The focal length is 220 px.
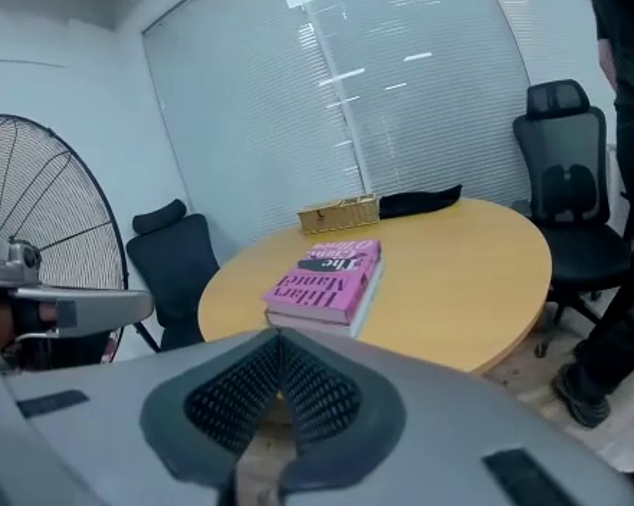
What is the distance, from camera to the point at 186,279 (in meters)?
1.089

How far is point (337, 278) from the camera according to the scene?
1.245 feet

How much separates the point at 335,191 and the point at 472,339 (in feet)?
3.066

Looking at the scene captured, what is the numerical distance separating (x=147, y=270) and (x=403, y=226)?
125.1 cm

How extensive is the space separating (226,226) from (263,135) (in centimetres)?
58.1

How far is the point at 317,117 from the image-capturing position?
0.931m

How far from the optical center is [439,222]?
0.621 metres

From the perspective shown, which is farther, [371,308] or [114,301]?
[371,308]

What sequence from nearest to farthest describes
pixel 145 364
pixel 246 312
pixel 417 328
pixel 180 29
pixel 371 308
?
pixel 145 364, pixel 417 328, pixel 371 308, pixel 246 312, pixel 180 29

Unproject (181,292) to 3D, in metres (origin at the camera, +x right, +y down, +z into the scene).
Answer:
(-0.742, 0.243, 1.081)

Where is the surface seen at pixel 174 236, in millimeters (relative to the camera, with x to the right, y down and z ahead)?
(-800, -73, 1070)

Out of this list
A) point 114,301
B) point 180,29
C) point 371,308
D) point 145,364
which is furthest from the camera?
point 180,29

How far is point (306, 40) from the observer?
2.499 ft

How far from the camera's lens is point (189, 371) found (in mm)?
66

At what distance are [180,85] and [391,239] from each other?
1.383m

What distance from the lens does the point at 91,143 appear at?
686mm

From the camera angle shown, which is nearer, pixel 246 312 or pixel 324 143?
pixel 246 312

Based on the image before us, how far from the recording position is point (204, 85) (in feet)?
2.875

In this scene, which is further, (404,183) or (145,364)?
(404,183)

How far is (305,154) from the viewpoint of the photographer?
3.332 feet

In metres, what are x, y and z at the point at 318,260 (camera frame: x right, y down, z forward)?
(0.003, 0.017, 0.460)

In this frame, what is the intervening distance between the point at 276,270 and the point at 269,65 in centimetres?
101.3

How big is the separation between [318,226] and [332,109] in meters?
0.593
